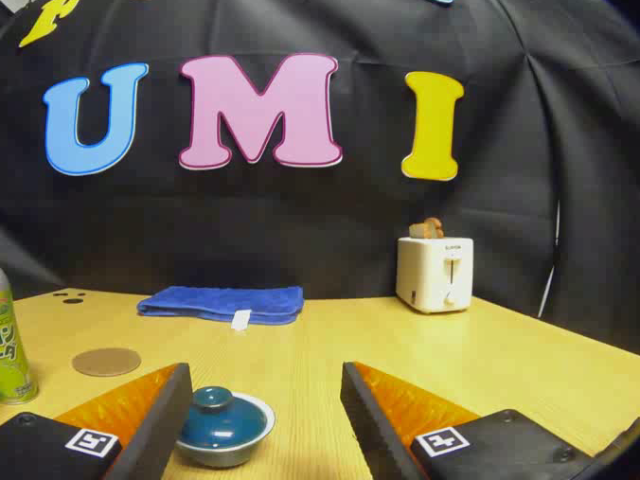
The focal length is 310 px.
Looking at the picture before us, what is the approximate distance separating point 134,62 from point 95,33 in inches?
7.45

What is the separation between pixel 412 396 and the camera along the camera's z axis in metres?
0.107

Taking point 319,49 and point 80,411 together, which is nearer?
point 80,411

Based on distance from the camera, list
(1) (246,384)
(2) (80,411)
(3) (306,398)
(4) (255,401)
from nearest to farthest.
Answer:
(2) (80,411)
(4) (255,401)
(3) (306,398)
(1) (246,384)

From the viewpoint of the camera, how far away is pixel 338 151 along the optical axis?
0.674 meters

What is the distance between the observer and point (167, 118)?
58.5 centimetres

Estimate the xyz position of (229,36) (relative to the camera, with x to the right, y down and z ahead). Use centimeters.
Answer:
(-19.1, -56.5, 55.9)

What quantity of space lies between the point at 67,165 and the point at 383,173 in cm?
77.7

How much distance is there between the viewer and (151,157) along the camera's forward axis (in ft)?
1.973

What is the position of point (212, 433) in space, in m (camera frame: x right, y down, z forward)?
(-0.055, 0.127, 0.134)

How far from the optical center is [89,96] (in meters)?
0.497

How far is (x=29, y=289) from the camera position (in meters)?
0.551

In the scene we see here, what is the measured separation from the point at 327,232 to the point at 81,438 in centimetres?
69.3

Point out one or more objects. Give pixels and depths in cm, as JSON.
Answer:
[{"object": "round brown coaster", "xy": [104, 360], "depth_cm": 29.4}, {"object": "folded blue cloth", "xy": [222, 305], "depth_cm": 60.9}, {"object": "lidded teacup", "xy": [225, 426], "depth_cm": 14.1}, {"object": "white toaster", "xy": [435, 272], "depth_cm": 57.3}]

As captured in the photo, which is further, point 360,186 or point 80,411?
point 360,186

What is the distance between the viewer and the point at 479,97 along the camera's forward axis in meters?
0.631

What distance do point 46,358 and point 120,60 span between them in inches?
29.24

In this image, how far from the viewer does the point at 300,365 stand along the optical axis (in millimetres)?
365
